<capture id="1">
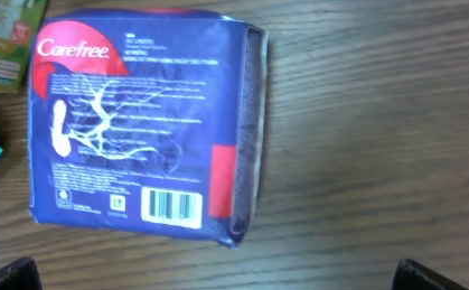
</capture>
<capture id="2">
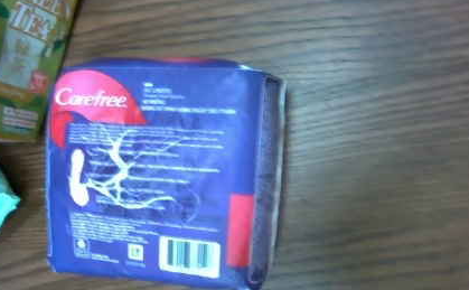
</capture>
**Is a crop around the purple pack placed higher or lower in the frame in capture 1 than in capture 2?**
higher

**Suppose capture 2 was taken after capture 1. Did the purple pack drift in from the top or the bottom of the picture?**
the top

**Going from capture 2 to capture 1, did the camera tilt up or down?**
down

